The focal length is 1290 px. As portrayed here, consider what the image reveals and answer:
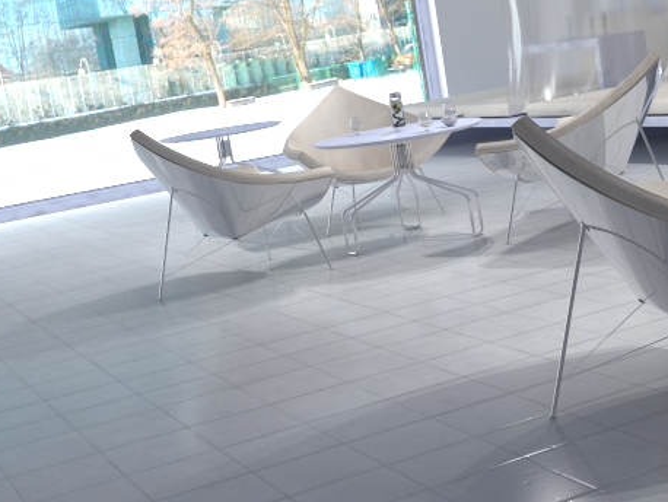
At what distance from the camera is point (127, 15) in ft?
40.3

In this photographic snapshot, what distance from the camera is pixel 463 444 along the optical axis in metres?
3.14

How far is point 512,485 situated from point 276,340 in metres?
1.90

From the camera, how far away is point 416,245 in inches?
241

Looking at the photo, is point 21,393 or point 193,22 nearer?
point 21,393

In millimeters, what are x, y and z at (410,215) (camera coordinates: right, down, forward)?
(425, -198, 7149)

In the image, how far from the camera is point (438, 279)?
17.1 feet

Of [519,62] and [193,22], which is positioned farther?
[193,22]

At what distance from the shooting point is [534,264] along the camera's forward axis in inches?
204

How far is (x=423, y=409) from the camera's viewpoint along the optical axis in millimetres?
3484

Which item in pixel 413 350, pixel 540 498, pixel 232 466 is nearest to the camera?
pixel 540 498

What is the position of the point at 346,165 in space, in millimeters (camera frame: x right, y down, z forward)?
(72, -481, 7281)

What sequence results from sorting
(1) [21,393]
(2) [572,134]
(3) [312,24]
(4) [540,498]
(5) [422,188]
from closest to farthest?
(4) [540,498]
(1) [21,393]
(2) [572,134]
(5) [422,188]
(3) [312,24]

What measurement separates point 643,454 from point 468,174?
5832 millimetres

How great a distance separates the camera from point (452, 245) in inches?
234

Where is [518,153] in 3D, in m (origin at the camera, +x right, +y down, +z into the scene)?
(0.79, -0.42, 5.52)

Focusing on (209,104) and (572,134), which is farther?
(209,104)

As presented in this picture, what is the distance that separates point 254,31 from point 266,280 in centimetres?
733

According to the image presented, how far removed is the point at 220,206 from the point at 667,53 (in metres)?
4.79

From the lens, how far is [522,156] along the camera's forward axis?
5.53m

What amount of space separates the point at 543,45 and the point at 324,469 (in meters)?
6.18

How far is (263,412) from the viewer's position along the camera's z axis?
372 cm

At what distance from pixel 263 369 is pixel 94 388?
1.92 ft
